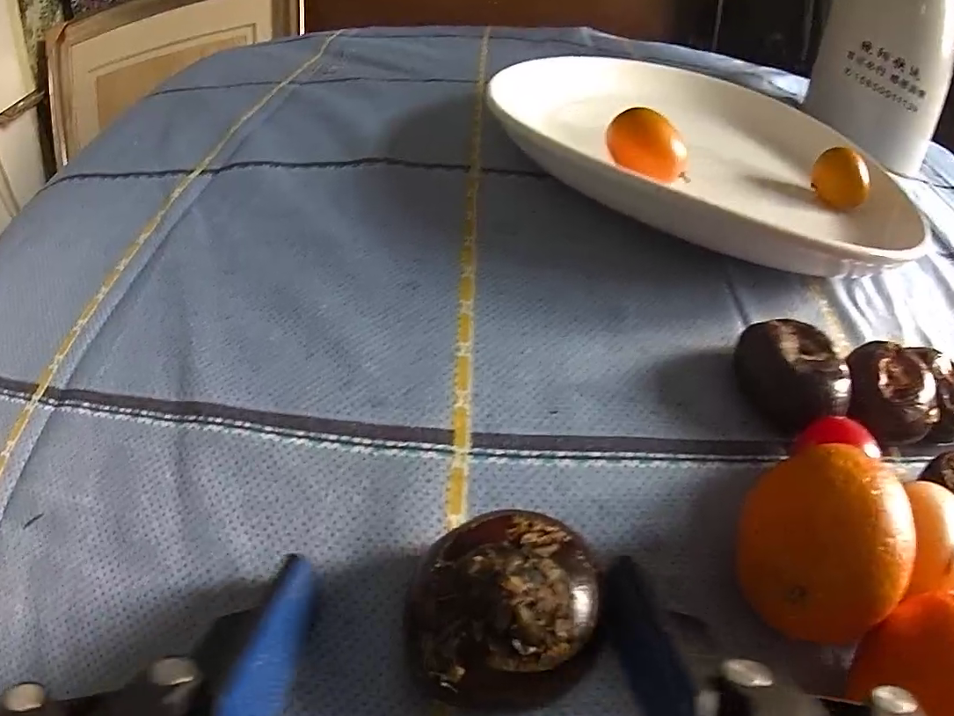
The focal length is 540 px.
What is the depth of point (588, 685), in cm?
11.0
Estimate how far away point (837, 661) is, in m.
0.108
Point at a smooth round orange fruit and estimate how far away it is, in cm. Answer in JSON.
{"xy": [825, 552], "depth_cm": 9.0}
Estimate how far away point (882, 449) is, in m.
0.148
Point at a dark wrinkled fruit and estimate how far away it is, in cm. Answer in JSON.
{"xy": [502, 604], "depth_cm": 9.3}
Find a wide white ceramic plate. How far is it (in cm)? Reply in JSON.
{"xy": [746, 199], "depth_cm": 24.3}
